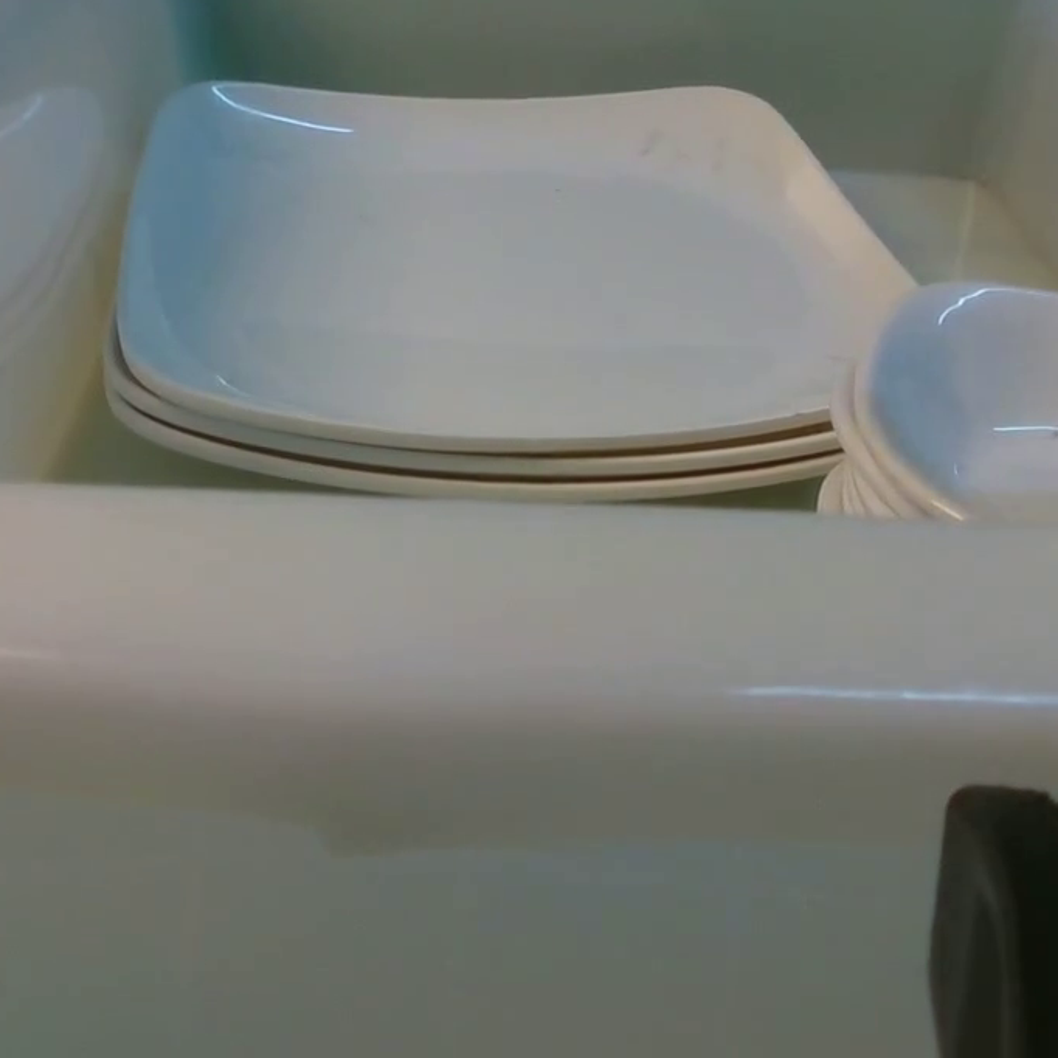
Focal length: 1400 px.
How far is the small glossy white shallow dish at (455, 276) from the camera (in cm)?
41.6
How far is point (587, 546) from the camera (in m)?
0.133
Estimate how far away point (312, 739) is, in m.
0.123
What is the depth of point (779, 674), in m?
0.122
